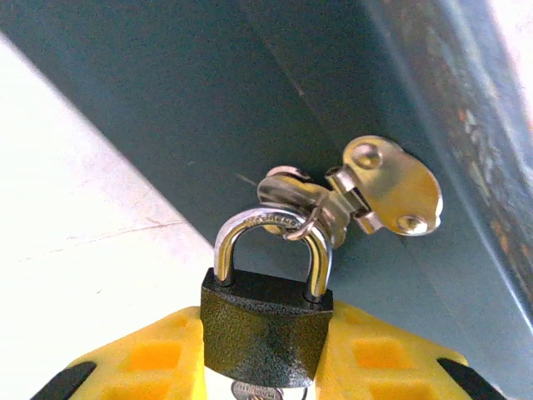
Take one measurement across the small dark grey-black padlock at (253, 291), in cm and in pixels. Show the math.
Real size ≈ 3.1 cm
Endpoints: (204, 279), (331, 310)
Apparent size = √((331 − 204)² + (310 − 279)²) = 131 px
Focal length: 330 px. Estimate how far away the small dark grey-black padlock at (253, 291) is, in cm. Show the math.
Distance = focal length × real size / apparent size = 330 × 3.1 / 131 = 7.8 cm
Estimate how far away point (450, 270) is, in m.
0.079
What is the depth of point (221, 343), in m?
0.069
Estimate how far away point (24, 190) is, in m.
0.129
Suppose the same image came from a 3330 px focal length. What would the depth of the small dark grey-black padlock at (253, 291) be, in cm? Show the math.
Distance = focal length × real size / apparent size = 3330 × 3.1 / 131 = 78.8 cm
